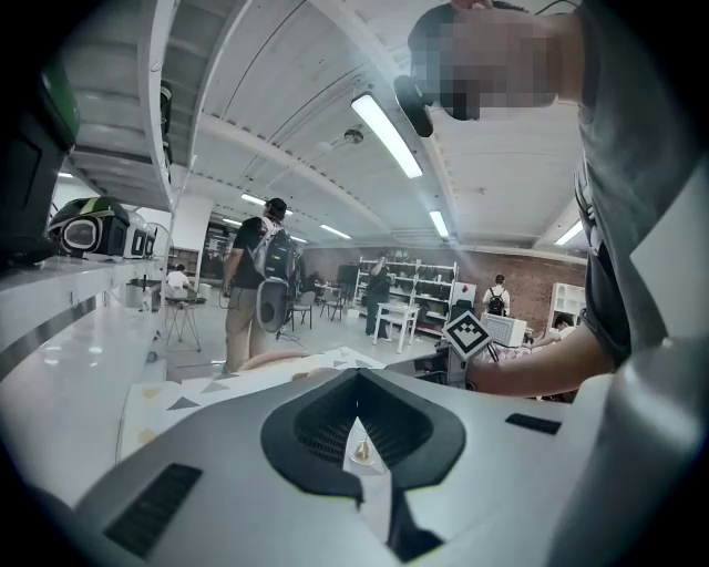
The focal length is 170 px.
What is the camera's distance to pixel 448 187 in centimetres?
209.6

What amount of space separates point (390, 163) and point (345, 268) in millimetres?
3469

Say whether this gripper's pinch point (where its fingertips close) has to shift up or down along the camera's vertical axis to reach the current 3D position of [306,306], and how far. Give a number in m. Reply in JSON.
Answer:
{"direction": "down", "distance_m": 0.418}

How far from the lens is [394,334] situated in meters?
3.892

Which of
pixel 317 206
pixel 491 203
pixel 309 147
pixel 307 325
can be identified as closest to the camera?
pixel 309 147

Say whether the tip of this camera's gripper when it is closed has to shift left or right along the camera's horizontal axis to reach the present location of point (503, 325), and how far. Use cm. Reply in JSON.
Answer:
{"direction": "right", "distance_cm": 143.5}

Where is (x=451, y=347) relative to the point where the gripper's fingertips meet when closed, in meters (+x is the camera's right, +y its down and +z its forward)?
(0.158, 0.057, 0.141)

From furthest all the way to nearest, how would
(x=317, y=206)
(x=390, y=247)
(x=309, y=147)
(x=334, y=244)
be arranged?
1. (x=334, y=244)
2. (x=390, y=247)
3. (x=317, y=206)
4. (x=309, y=147)

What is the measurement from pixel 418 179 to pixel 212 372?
3.783 m

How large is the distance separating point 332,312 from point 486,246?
4565 mm

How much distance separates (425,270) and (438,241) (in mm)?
853

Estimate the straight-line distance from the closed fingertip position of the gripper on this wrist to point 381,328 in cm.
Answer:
342.3

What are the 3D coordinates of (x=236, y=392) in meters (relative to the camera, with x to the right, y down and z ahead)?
(-0.311, 0.292, 0.338)

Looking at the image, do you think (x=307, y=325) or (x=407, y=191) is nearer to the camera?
(x=407, y=191)

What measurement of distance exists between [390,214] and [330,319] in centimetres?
309.5

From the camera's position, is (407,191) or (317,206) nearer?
(407,191)

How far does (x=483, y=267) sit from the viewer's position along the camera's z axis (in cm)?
352.5

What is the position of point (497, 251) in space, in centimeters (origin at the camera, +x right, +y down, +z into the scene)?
(355.0, -76.3, 333.5)

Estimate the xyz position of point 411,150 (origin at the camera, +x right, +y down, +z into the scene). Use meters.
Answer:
(0.610, -1.418, 1.447)

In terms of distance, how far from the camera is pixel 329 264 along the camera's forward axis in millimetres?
5536

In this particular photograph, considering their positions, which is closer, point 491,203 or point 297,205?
point 491,203

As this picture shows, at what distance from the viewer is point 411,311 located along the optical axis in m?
2.939

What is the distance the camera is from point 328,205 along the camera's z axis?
151.49 inches

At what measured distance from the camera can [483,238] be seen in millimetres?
3614

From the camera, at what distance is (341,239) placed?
539.1 cm

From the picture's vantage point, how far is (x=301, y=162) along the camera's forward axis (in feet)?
7.355

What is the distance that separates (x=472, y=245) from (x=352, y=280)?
346.9 centimetres
